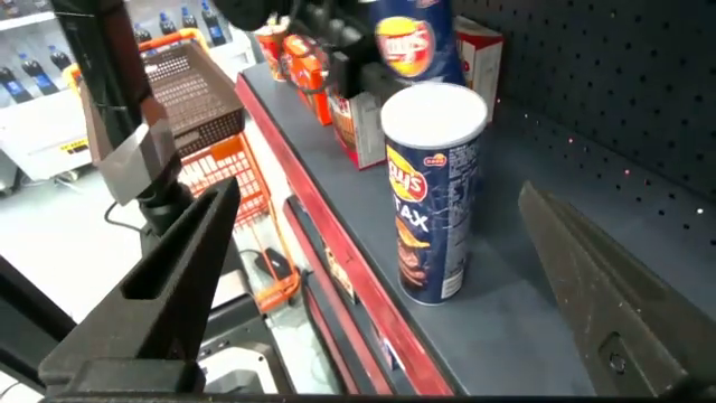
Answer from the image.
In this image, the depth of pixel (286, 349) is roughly 135.5 centimeters.
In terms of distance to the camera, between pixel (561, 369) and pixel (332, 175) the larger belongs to pixel (332, 175).
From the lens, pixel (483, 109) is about 23.2 centimeters away.
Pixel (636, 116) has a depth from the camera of 38.7 centimeters.
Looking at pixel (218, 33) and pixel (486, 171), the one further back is pixel (218, 33).
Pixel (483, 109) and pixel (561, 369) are 23.4 centimeters apart.
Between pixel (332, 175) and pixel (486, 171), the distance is 20.8 centimeters.
